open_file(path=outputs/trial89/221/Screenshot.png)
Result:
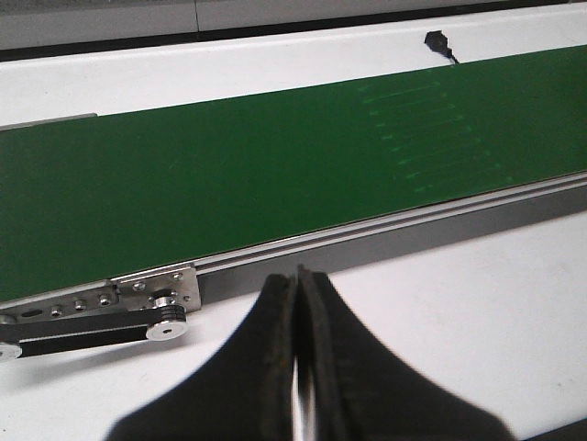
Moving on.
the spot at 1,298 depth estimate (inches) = 10.7
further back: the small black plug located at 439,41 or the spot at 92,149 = small black plug located at 439,41
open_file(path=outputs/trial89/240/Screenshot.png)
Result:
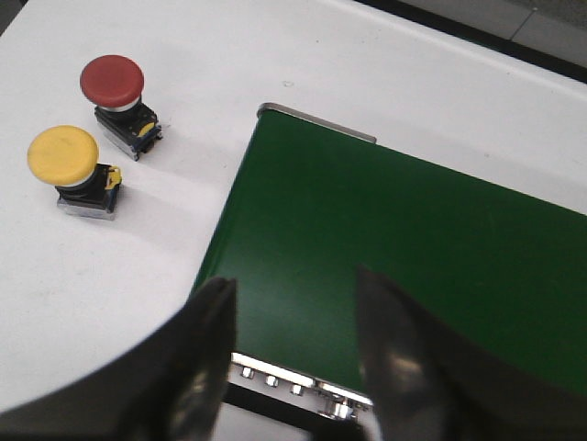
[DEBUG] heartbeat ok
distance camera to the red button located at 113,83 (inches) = 11.2
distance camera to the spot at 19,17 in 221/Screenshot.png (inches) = 18.6
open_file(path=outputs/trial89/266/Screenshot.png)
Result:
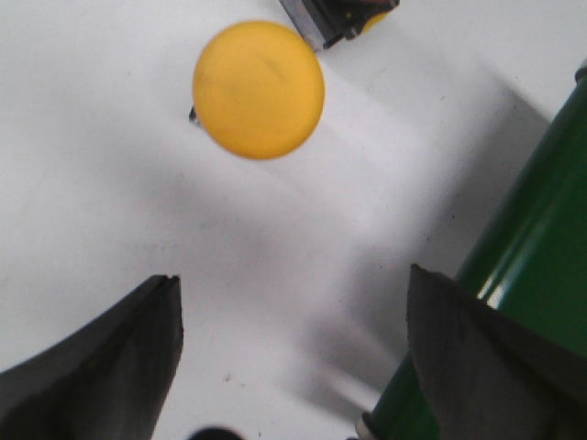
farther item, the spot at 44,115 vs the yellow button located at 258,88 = spot at 44,115
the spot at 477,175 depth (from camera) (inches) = 9.0
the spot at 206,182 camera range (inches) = 8.0
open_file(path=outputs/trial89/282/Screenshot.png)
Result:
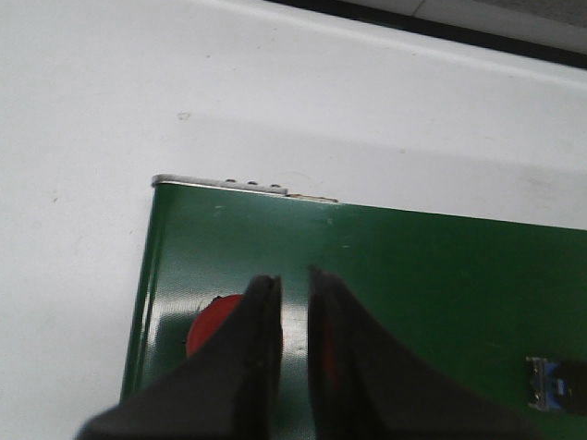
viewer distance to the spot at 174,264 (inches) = 10.0
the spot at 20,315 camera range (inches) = 11.6
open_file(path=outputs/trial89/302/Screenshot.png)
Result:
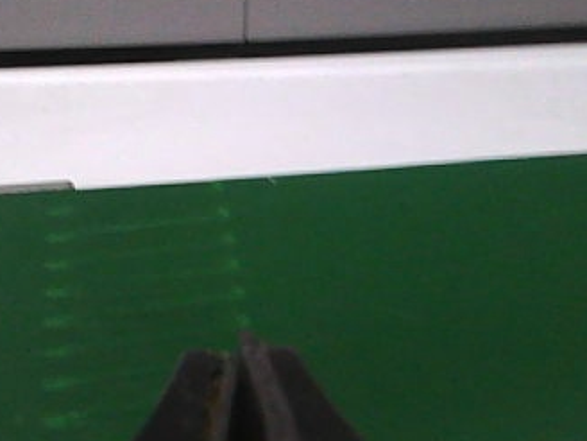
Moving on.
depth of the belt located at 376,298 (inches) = 14.3
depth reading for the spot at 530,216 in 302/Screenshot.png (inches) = 15.9
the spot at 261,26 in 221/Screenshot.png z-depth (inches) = 22.1
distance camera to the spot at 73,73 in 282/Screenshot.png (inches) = 13.1
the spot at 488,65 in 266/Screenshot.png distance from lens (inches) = 8.7
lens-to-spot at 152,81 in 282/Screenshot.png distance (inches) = 13.5
